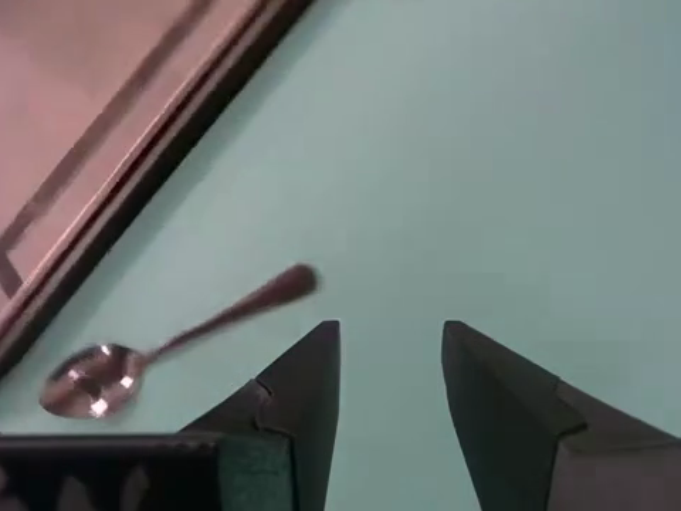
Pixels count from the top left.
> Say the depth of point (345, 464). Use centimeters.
approximately 21.9 centimeters
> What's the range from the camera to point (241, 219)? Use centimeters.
approximately 26.3 centimeters
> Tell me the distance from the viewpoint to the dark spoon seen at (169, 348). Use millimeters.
approximately 262 millimeters
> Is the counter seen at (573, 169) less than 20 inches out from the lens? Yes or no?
yes
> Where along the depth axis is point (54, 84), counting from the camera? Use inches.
approximately 64.8 inches
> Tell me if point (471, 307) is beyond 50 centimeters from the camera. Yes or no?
no
